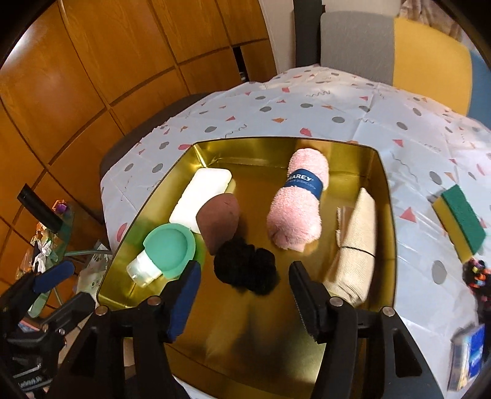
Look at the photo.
Question: What distance separates the white foam block from the camera (mm)? No need to be exact.
Answer: 254 millimetres

Question: Find the true width of the pink towel. [mm] No need to be exact.
Answer: 46 millimetres

Question: Range to the pink towel (mm)? No need to be exact.
Answer: 169 millimetres

